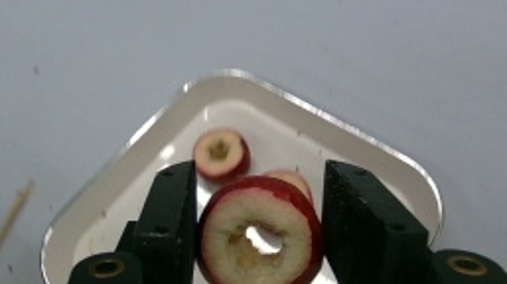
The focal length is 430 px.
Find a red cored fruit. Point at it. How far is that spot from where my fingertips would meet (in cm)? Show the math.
Where the fingertips would meet: at (258, 192), depth ~ 11.2 cm
Red cored fruit: at (261, 204), depth ~ 8.3 cm
Forward = object depth - fingertip depth = 8.3 - 11.2 = -2.9 cm
Right of the fingertips ~ -0.2 cm
Down from the fingertips ~ 0.1 cm
Distance = sqrt(forward**2 + right**2 + down**2) = sqrt((-2.9)**2 + (-0.2)**2 + 0.1**2) = 2.9 cm
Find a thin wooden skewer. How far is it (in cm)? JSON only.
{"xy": [22, 196], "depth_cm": 25.7}
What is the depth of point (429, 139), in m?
0.21
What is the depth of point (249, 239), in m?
0.09
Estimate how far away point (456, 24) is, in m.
0.24
